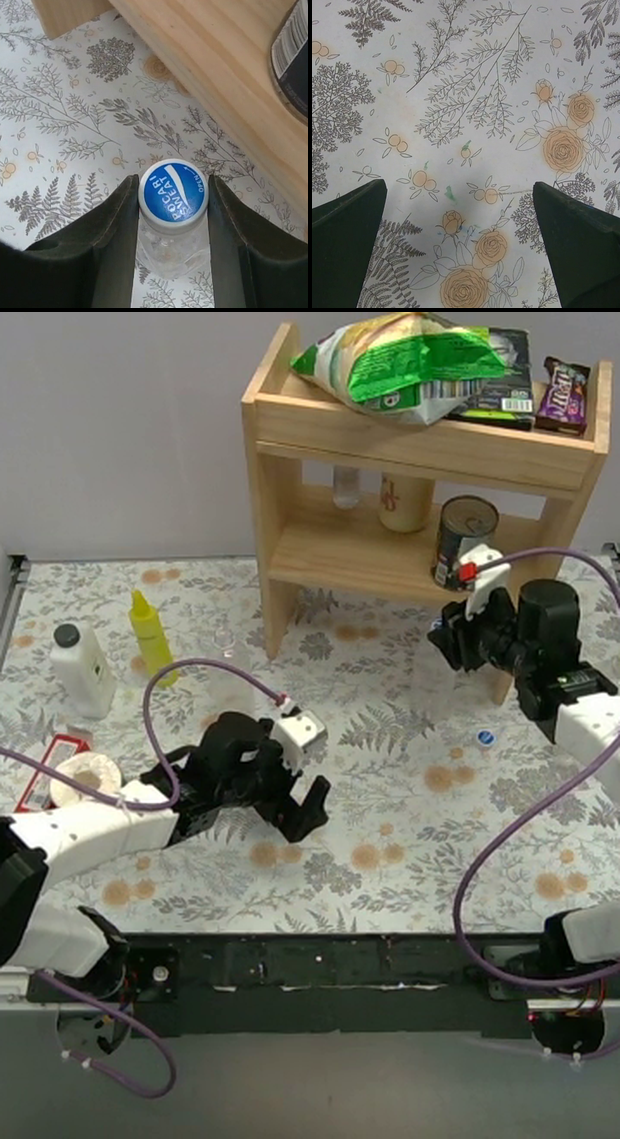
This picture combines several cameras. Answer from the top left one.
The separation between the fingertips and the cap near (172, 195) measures 22 millimetres.
